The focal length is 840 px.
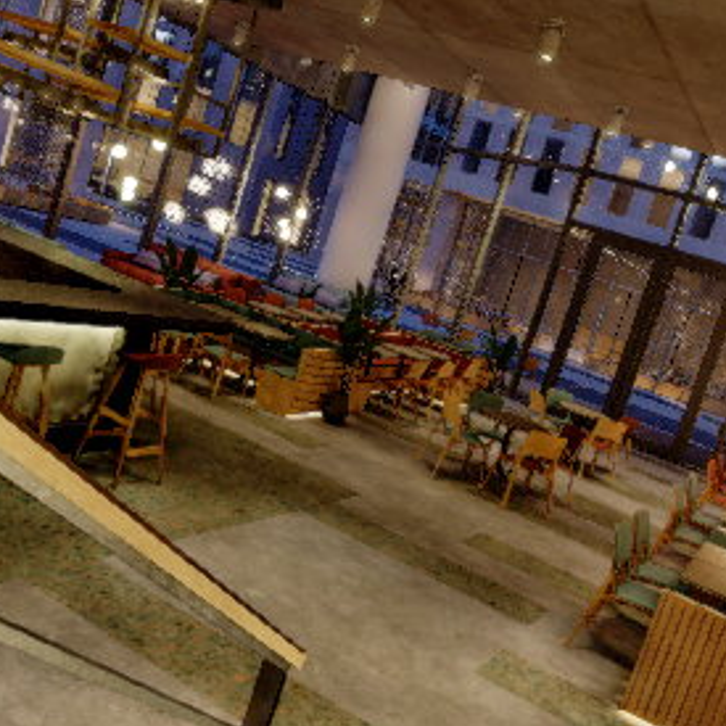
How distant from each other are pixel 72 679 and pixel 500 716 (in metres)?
2.16

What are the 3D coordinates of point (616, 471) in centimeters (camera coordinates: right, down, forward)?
(382, 161, 1232)

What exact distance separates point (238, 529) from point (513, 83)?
722 centimetres

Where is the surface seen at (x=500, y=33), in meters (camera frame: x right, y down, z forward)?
(1.46, -3.44, 8.65)

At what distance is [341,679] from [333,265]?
14.9 meters

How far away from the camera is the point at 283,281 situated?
18.2 meters

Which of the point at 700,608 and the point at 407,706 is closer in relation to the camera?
the point at 407,706

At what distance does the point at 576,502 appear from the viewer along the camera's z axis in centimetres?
965

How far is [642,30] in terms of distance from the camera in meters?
7.05

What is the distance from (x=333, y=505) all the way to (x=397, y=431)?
350 centimetres

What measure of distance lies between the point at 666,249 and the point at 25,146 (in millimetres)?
30579

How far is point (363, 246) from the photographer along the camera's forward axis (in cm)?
1873

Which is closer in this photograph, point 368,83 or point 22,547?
point 22,547

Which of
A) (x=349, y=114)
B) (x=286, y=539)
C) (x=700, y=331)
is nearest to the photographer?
(x=286, y=539)

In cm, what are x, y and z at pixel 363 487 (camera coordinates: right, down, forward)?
(3, 113, 780)

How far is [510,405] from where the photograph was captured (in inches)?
611

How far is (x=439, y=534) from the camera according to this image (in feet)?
23.4

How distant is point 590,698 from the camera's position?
498cm

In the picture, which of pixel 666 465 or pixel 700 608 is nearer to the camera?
pixel 700 608

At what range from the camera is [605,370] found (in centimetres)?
3506

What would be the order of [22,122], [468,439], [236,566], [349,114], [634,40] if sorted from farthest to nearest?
[22,122]
[349,114]
[468,439]
[634,40]
[236,566]

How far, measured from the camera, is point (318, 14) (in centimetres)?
1067

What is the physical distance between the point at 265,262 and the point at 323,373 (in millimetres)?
27431
